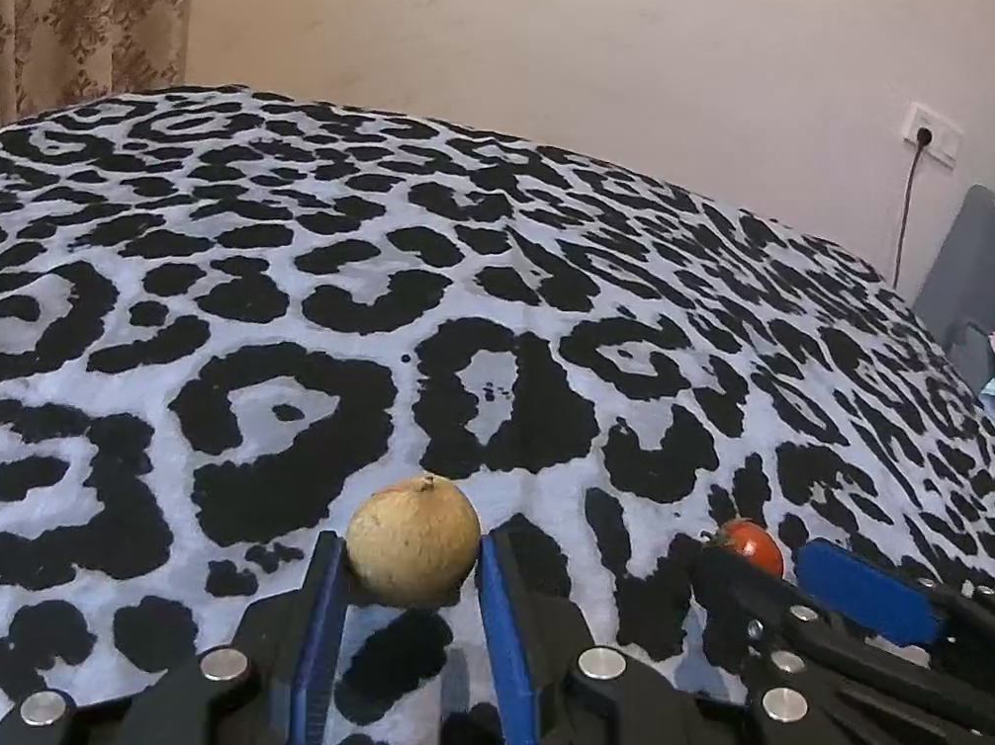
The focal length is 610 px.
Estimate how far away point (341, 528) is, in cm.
16.4
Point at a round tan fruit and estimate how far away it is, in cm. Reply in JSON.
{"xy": [412, 552], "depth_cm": 11.2}
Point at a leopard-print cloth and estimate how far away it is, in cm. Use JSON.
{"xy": [220, 355], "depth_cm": 20.1}
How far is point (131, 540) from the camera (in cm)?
14.6
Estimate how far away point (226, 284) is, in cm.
22.7
